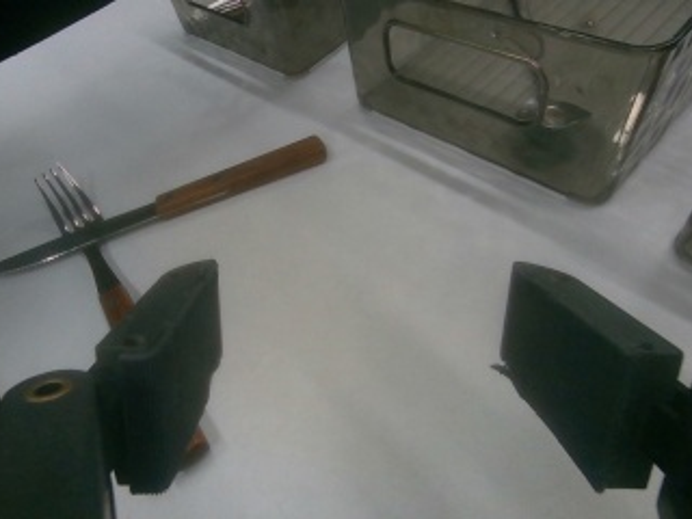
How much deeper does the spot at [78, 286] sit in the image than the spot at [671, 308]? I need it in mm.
roughly 53 millimeters
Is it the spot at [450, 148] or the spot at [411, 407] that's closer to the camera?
the spot at [411, 407]
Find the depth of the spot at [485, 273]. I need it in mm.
roughly 205 millimeters
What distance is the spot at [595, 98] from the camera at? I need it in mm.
roughly 176 millimeters
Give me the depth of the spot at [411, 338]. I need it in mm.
roughly 192 millimeters
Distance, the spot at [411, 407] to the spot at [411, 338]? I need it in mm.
roughly 28 millimeters
